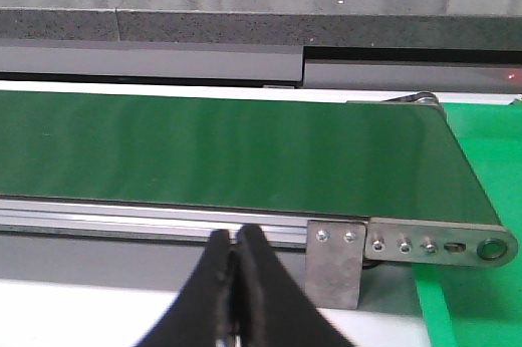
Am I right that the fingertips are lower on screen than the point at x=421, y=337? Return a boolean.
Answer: false
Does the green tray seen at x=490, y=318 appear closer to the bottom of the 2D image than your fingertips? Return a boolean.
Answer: true
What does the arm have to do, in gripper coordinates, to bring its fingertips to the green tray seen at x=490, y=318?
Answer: 15.4 cm to the right; 14.3 cm down; 14.8 cm forward
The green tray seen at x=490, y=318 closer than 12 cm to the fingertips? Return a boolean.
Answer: false
